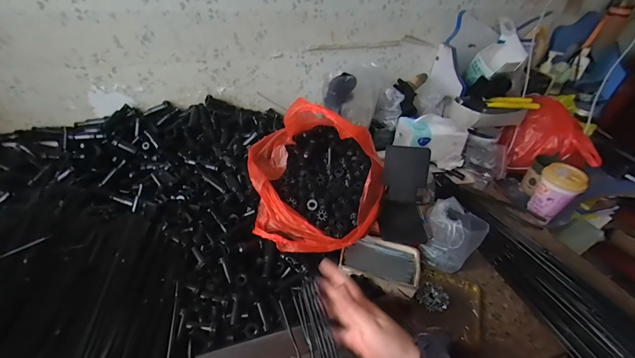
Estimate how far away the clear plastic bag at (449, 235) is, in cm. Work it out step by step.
Opposite edges: (466, 211), (425, 263)
True span ~ 12.0 cm
Span in the image = sqrt((466 - 425)**2 + (263 - 211)**2) = 66 px
Focal length ~ 310 px
Depth = focal length * true span / span in the image = 310 * 12.0 / 66 = 56.4 cm
